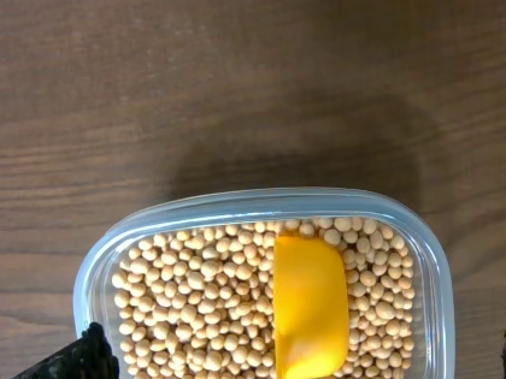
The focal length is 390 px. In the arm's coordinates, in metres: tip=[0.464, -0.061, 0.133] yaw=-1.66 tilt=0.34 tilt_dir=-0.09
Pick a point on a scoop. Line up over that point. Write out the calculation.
Scoop: at (310, 315)
Spot straight below the gripper: (297, 283)
Error right in the picture ~ 0.005 m
Error up in the picture ~ -0.014 m
Picture right, in the arm's axes = (cos(yaw), sin(yaw)) = (cos(-1.66), sin(-1.66)) = (-0.089, -0.996)
Picture up, in the arm's axes = (-sin(yaw), cos(yaw)) = (0.996, -0.089)
Move = error right * picture right + error up * picture up = 0.005 * (-0.089, -0.996) + (-0.014) * (0.996, -0.089) = (-0.014, -0.004) m
New position = tip + move = (0.464, -0.061) + (-0.014, -0.004) = (0.450, -0.065) m
Distance to move = sqrt((-0.014)**2 + (-0.004)**2) = 0.015 m
Already lined up (within 0.02 m)? 0.015 < 0.02, so yes
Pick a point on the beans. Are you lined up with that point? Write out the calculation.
Beans: at (193, 314)
Spot straight below the gripper: (297, 283)
Error right in the picture ~ -0.048 m
Error up in the picture ~ -0.018 m
Picture right, in the arm's axes = (cos(yaw), sin(yaw)) = (cos(-1.66), sin(-1.66)) = (-0.089, -0.996)
Picture up, in the arm's axes = (-sin(yaw), cos(yaw)) = (0.996, -0.089)
Move = error right * picture right + error up * picture up = -0.048 * (-0.089, -0.996) + (-0.018) * (0.996, -0.089) = (-0.014, 0.049) m
New position = tip + move = (0.464, -0.061) + (-0.014, 0.049) = (0.450, -0.012) m
Distance to move = sqrt((-0.014)**2 + 0.049**2) = 0.051 m
Lined up (within 0.02 m)? 0.051 >= 0.02, so no
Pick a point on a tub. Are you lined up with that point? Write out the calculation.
Tub: at (435, 300)
Spot straight below the gripper: (297, 283)
Error right in the picture ~ 0.059 m
Error up in the picture ~ -0.008 m
Picture right, in the arm's axes = (cos(yaw), sin(yaw)) = (cos(-1.66), sin(-1.66)) = (-0.089, -0.996)
Picture up, in the arm's axes = (-sin(yaw), cos(yaw)) = (0.996, -0.089)
Move = error right * picture right + error up * picture up = 0.059 * (-0.089, -0.996) + (-0.008) * (0.996, -0.089) = (-0.013, -0.058) m
New position = tip + move = (0.464, -0.061) + (-0.013, -0.058) = (0.451, -0.119) m
Distance to move = sqrt((-0.013)**2 + (-0.058)**2) = 0.059 m
Lined up (within 0.02 m)? 0.059 >= 0.02, so no
